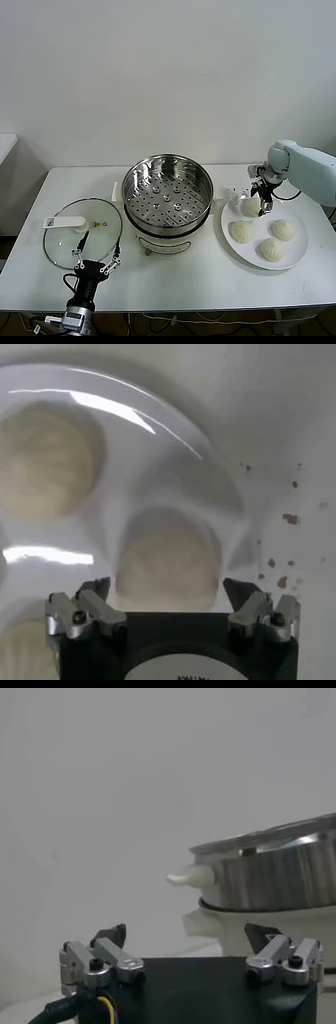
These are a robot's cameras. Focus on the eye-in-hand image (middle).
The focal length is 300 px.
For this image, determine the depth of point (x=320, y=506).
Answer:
I'd say 0.267 m.
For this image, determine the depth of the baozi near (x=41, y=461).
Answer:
I'd say 0.192 m.
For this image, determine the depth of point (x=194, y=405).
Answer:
I'd say 0.249 m.
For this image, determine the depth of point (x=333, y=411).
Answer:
I'd say 0.263 m.
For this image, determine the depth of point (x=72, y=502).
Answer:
I'd say 0.214 m.
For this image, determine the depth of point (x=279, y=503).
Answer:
I'd say 0.263 m.
